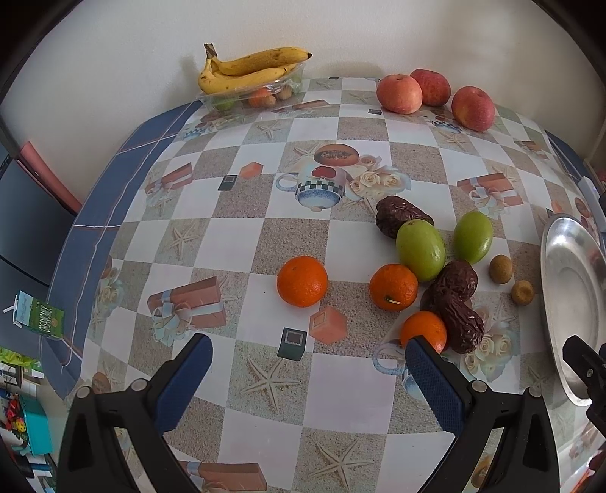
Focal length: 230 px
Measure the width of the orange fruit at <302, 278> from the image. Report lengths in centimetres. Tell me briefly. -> Just about 3.7 centimetres.
